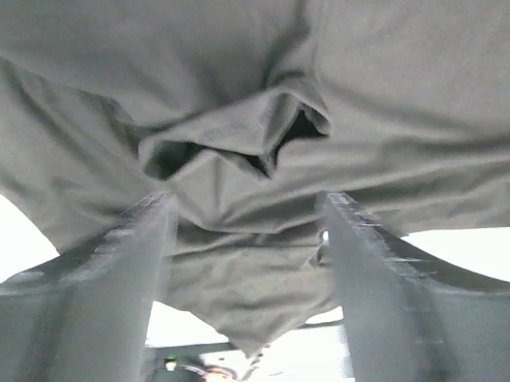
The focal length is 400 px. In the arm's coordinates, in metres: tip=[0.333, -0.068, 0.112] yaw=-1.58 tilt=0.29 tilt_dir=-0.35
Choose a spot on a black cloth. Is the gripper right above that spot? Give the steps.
Black cloth: at (243, 58)
Spot straight below the gripper: (230, 87)
Error right in the picture ≈ 0.007 m
Error up in the picture ≈ 0.017 m
Picture right, in the arm's axes = (cos(yaw), sin(yaw)) = (cos(-1.58), sin(-1.58)) = (-0.009, -1.000)
Picture up, in the arm's axes = (-sin(yaw), cos(yaw)) = (1.000, -0.009)
Move = error right × picture right + error up × picture up = 0.007 × (-0.009, -1.000) + 0.017 × (1.000, -0.009) = (0.017, -0.007) m
New position = tip + move = (0.333, -0.068) + (0.017, -0.007) = (0.350, -0.075) m
Length of the move = √(0.017² + (-0.007)²) = 0.018 m
Lined up (within 0.02 m)? 0.018 < 0.02, so yes
